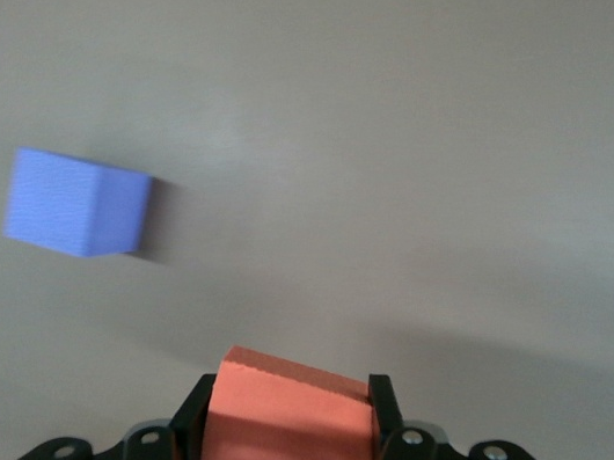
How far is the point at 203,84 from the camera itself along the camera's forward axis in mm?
330

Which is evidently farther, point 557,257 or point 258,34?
point 258,34

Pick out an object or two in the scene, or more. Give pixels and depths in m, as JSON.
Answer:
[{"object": "orange block", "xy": [284, 437], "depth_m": 0.139}]

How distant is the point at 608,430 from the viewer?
28.5 cm

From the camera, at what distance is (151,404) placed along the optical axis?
1.146 ft

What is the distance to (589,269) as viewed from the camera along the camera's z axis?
0.933 feet

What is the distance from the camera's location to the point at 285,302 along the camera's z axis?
0.325 m

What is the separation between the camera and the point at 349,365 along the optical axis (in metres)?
0.318

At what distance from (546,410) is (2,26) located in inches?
19.39

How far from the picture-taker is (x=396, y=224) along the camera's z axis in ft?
1.009

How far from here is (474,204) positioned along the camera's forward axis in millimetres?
297

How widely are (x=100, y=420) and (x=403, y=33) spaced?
371 mm

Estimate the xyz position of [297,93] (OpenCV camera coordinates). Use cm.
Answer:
(-0.7, -9.5, 31.8)

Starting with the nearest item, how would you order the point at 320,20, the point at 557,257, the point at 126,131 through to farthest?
1. the point at 557,257
2. the point at 320,20
3. the point at 126,131

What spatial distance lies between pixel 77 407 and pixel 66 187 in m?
0.188

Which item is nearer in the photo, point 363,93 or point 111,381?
point 363,93

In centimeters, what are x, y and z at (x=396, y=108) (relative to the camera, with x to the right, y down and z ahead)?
(6.1, -8.2, 30.5)

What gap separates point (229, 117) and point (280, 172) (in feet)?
0.179
